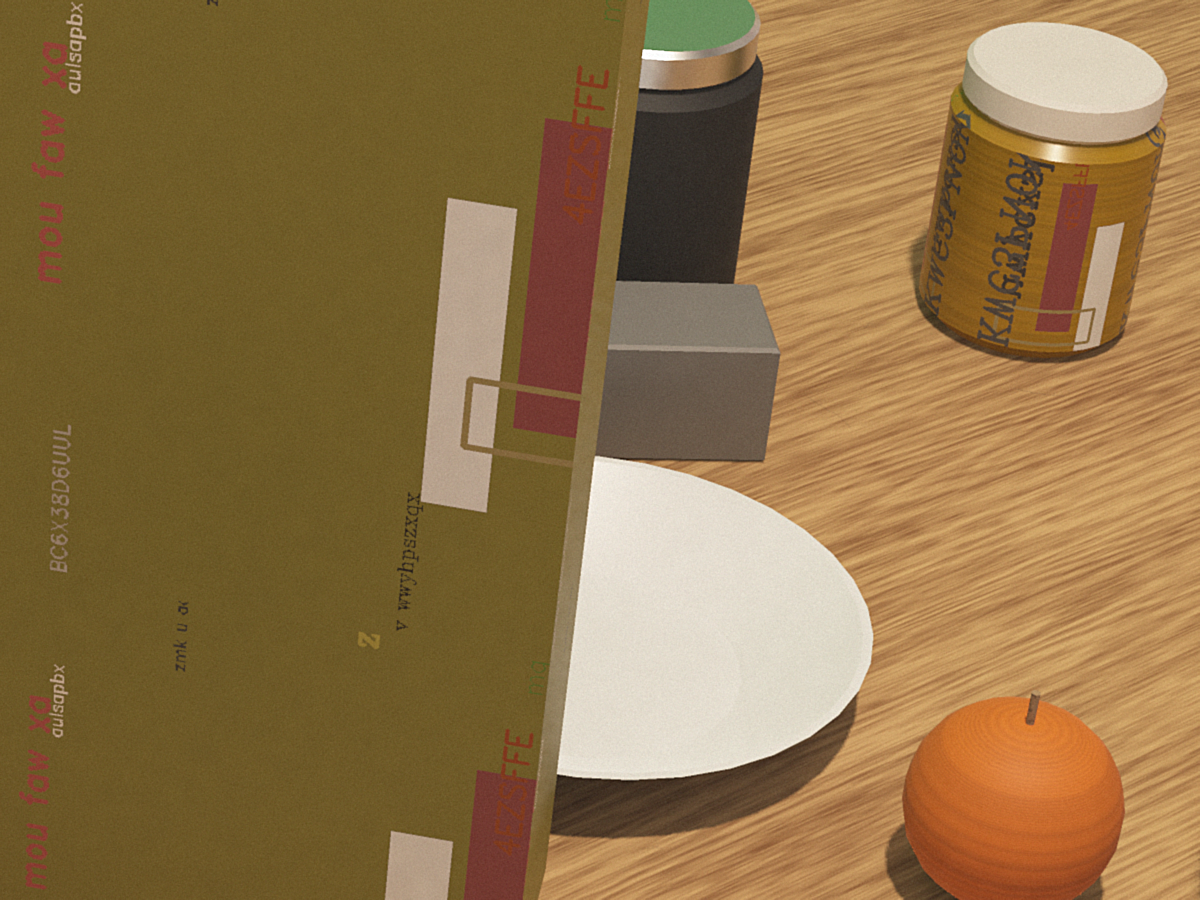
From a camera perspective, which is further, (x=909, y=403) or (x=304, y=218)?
(x=909, y=403)

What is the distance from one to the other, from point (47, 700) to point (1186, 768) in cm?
35.2

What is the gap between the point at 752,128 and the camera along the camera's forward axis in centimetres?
120.7

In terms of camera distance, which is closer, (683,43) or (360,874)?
(360,874)

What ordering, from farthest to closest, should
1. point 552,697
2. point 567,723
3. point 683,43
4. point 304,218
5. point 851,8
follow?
point 851,8
point 683,43
point 567,723
point 552,697
point 304,218

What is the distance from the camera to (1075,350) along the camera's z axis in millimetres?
1240

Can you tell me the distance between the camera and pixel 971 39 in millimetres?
1476

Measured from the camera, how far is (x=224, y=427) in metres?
0.838

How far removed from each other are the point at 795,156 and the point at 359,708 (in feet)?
1.766

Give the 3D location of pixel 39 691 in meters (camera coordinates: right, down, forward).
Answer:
(-0.143, 0.062, 0.887)

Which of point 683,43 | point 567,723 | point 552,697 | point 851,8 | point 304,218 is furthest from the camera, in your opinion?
point 851,8

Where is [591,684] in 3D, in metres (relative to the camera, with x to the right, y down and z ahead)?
(-0.003, 0.070, 1.038)

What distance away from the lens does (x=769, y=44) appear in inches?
57.10

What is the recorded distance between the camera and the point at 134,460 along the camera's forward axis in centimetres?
84.7

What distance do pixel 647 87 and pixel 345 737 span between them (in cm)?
36.0

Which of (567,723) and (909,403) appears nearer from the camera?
(567,723)

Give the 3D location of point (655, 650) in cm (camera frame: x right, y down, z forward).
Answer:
(1.7, 6.1, 105.6)

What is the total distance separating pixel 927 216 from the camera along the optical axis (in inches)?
52.39

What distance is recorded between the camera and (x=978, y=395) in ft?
3.994

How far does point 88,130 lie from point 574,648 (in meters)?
0.304

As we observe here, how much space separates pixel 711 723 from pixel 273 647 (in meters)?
0.197

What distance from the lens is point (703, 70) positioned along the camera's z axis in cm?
117.3

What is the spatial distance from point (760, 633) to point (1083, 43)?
0.292 metres
